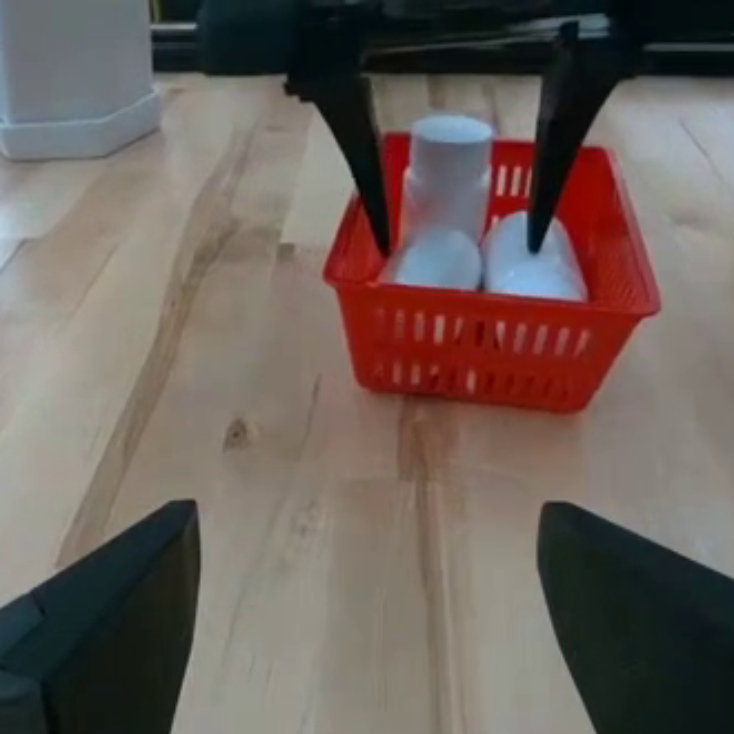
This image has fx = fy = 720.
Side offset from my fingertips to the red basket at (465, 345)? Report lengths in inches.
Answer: Right: 1.8 in
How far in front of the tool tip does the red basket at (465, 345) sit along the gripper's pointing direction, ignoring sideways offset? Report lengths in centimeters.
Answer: About 15.5 cm
